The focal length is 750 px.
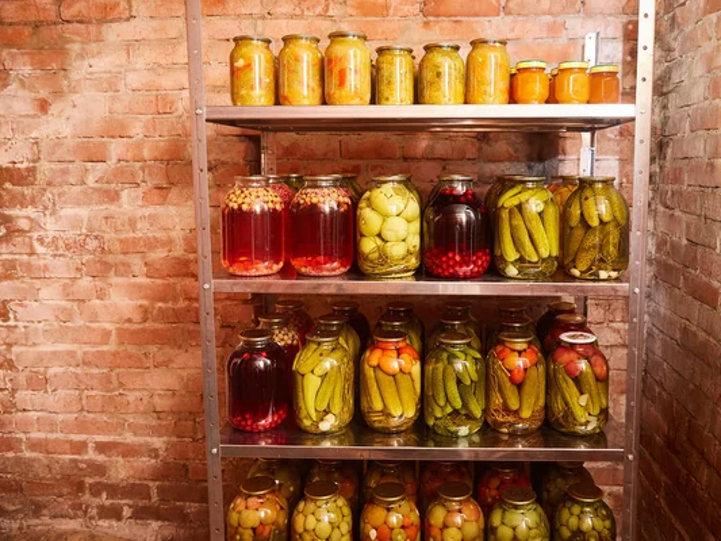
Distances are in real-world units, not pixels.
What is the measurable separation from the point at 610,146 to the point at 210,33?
3.92ft

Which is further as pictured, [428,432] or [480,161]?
[480,161]

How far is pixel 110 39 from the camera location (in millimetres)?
2185

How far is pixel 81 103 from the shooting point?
222cm

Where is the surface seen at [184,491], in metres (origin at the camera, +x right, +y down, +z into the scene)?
(-0.56, 0.71, 2.38)

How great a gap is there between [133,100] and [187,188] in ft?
0.98

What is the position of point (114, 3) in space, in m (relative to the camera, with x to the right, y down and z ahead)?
(-0.71, -0.77, 2.17)

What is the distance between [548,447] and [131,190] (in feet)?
4.59

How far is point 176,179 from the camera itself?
223 cm

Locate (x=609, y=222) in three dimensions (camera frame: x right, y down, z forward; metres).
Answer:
(0.55, -0.11, 1.65)

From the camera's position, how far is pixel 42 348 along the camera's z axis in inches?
92.6

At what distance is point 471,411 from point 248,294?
2.77 feet

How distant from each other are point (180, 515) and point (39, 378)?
0.63 metres

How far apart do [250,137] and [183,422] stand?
0.91 metres

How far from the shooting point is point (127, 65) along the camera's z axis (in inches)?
86.1

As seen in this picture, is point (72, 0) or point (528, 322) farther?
point (72, 0)

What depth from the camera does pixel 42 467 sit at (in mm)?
2411

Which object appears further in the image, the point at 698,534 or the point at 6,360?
the point at 6,360

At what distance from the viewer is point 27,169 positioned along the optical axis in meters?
2.26

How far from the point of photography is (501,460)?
1772mm

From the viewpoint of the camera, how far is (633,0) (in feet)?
6.75
